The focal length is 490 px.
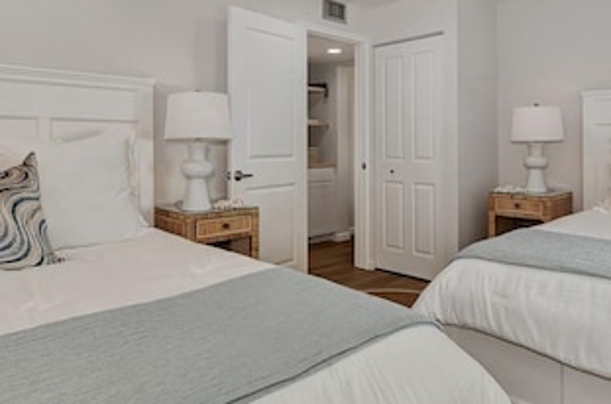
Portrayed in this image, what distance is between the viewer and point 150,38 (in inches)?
120

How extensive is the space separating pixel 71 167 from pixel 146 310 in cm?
115

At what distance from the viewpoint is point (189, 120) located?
2811 mm

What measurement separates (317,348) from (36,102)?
2.20m

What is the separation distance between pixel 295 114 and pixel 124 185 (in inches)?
62.3

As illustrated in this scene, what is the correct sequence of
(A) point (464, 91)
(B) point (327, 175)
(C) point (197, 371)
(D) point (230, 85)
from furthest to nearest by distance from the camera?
1. (B) point (327, 175)
2. (A) point (464, 91)
3. (D) point (230, 85)
4. (C) point (197, 371)

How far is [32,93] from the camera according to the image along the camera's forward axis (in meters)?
2.55

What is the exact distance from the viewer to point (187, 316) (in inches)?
49.6

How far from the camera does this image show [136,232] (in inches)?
91.4

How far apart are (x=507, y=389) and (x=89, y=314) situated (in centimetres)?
167

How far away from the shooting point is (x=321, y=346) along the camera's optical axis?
1087mm

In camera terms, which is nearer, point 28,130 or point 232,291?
point 232,291

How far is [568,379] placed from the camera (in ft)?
6.15

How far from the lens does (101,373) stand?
99 centimetres

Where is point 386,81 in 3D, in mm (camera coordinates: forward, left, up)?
(4257, -741, 1108)

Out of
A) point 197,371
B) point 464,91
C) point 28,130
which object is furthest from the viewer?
point 464,91

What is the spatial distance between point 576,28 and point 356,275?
8.97 ft

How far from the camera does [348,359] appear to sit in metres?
1.08

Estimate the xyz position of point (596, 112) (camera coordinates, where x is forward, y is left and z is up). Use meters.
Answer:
(3.45, -2.19, 0.68)

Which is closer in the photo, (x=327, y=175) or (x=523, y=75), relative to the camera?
(x=523, y=75)

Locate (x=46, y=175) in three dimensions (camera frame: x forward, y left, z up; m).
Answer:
(2.13, 1.07, 0.13)

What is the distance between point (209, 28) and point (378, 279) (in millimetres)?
2436

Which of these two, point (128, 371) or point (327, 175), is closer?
point (128, 371)
